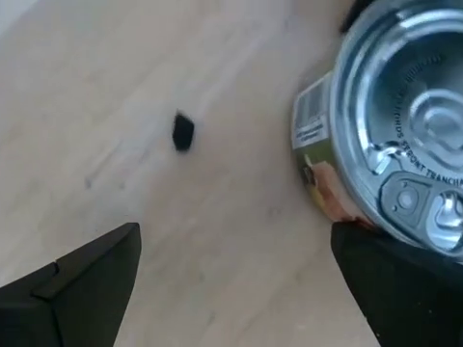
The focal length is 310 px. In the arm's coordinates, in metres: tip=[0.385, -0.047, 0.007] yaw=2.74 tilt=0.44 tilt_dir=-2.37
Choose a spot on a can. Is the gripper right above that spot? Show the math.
Can: at (422, 115)
Spot straight below the gripper: (227, 227)
Error right in the picture ~ 0.045 m
Error up in the picture ~ 0.034 m
Picture right, in the arm's axes = (cos(yaw), sin(yaw)) = (cos(2.74), sin(2.74)) = (-0.920, 0.391)
Picture up, in the arm's axes = (-sin(yaw), cos(yaw)) = (-0.391, -0.920)
Move = error right * picture right + error up * picture up = 0.045 * (-0.920, 0.391) + 0.034 * (-0.391, -0.920) = (-0.055, -0.014) m
New position = tip + move = (0.385, -0.047) + (-0.055, -0.014) = (0.330, -0.061) m
Length of the move = sqrt((-0.055)**2 + (-0.014)**2) = 0.057 m
Lined up (within 0.02 m)? 0.057 >= 0.02, so no
